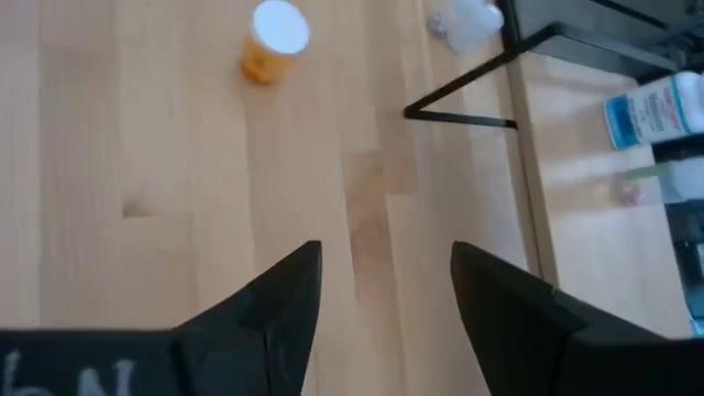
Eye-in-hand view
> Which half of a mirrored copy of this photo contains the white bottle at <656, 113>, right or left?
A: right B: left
B
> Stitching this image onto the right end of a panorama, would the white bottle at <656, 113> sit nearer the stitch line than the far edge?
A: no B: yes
A
